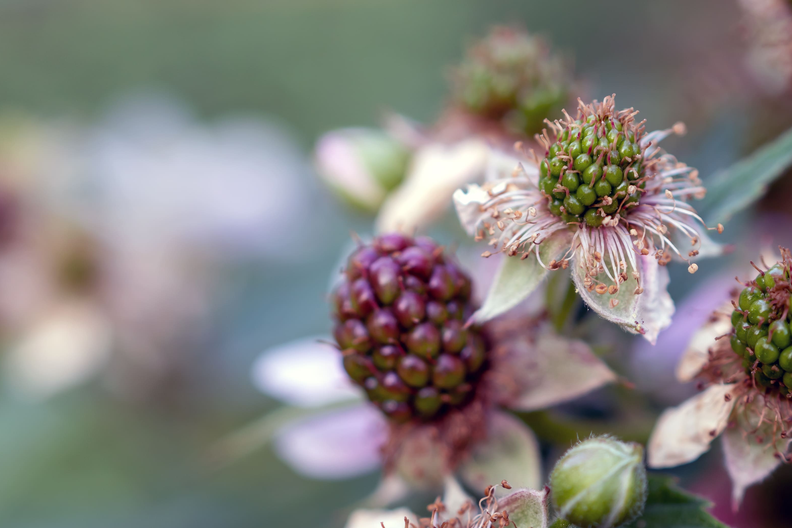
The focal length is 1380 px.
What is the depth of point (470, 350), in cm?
11.3
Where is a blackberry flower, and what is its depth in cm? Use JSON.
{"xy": [420, 376], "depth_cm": 11.2}
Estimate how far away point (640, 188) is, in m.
0.106
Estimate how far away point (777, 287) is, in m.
0.102
